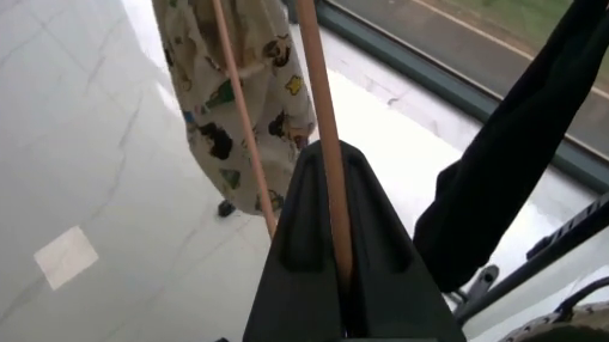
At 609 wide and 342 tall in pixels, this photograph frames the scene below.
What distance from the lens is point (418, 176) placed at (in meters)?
1.280

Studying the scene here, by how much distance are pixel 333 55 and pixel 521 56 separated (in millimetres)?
683

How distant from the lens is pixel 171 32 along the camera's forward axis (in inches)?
15.04

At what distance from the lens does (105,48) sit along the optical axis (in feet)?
5.333

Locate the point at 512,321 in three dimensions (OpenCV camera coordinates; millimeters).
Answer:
(553, 399, 1042)

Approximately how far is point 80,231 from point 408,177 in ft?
3.432

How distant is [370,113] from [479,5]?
1.596ft

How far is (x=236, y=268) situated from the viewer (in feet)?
3.702

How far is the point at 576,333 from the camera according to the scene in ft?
2.513

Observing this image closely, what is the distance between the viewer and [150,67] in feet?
5.132

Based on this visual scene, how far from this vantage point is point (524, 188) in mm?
513

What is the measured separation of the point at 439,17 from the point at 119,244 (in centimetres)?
129.4

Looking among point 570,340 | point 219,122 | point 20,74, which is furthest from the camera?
point 20,74

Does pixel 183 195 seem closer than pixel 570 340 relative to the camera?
No

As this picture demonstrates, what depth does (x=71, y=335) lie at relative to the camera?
3.325ft

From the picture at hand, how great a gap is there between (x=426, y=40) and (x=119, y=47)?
1.268 metres

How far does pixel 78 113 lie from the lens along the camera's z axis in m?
1.427

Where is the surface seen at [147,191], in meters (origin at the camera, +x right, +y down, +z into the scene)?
(-0.512, 0.068, 1.255)

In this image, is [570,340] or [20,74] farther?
[20,74]

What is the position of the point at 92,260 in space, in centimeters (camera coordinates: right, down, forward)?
(-62.3, 26.2, 112.5)

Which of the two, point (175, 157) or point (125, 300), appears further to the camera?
point (175, 157)

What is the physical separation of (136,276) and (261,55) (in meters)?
0.933

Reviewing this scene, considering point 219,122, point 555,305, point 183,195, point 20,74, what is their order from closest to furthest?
1. point 219,122
2. point 555,305
3. point 183,195
4. point 20,74
